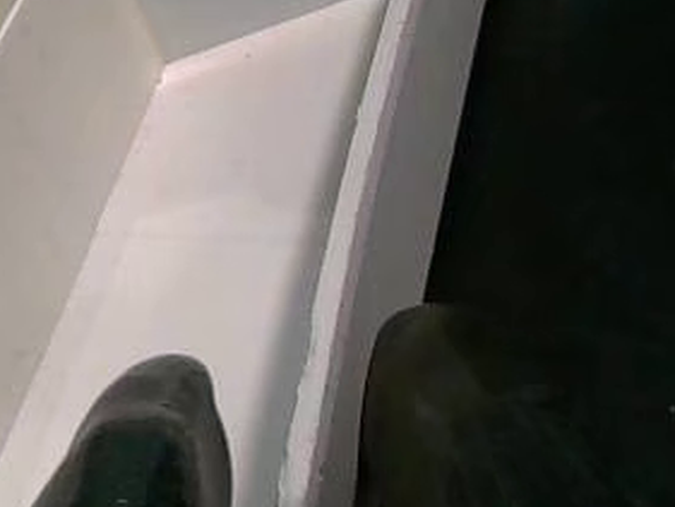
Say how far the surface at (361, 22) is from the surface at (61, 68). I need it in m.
The straight-line distance between the surface at (361, 22) and the surface at (61, 68) is 0.057 m.
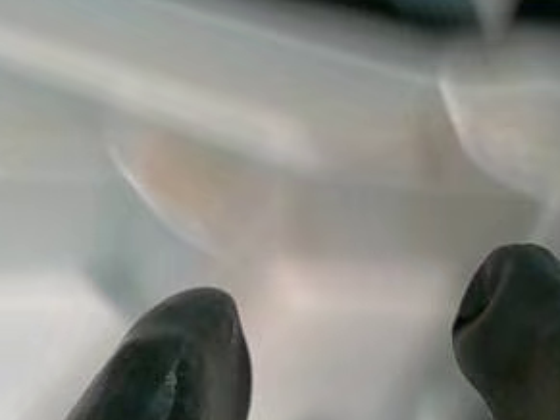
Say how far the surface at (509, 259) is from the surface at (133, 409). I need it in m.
The straight-line distance between the surface at (509, 259) and the surface at (133, 409) is 0.050 m.
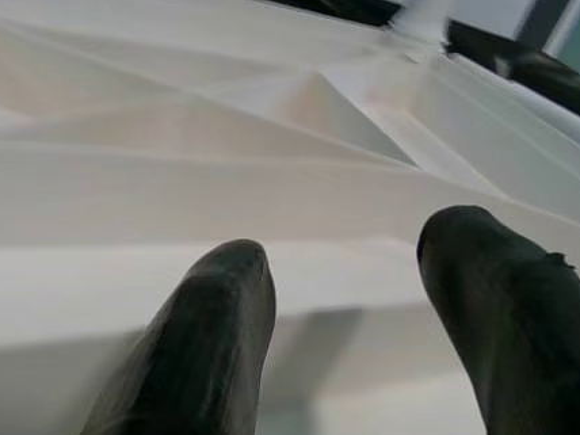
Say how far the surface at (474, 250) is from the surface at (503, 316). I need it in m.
The straight-line distance between the surface at (474, 250) and the surface at (503, 316) is 0.016 m.
